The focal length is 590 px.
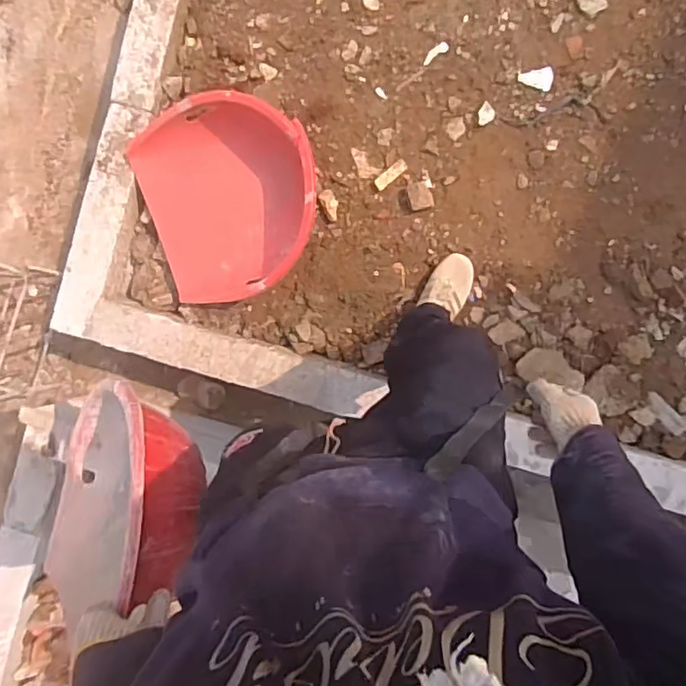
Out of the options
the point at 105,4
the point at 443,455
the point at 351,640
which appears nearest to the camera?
the point at 351,640

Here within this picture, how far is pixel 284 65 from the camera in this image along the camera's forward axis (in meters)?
1.323

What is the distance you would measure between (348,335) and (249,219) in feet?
1.179

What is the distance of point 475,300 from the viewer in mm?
1350

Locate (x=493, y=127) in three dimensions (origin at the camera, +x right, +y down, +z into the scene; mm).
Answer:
(343, -493, 1304)

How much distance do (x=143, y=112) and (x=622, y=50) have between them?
108.6cm

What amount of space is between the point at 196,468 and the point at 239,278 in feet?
2.075

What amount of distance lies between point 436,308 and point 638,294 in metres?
0.461

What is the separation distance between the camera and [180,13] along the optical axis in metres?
1.295

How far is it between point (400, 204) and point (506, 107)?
323 mm

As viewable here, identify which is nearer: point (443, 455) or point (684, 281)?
point (443, 455)

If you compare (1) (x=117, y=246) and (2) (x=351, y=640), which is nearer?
(2) (x=351, y=640)

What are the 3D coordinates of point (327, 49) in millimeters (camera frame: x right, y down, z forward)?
(-34, -682, 1310)

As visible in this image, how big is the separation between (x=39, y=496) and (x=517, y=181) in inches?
53.71

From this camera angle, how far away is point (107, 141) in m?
1.338

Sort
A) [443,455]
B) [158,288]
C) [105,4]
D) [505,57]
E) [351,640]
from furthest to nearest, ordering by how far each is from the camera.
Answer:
[105,4] > [158,288] > [505,57] > [443,455] > [351,640]

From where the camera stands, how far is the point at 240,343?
1.364m

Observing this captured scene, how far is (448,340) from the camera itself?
3.090 ft

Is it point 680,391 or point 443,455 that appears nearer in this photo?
point 443,455

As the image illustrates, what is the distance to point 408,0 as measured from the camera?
4.214 ft

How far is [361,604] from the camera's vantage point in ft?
1.096

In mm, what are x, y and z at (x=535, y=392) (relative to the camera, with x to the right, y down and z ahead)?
(254, 62, 786)

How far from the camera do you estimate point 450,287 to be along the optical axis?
1300 millimetres
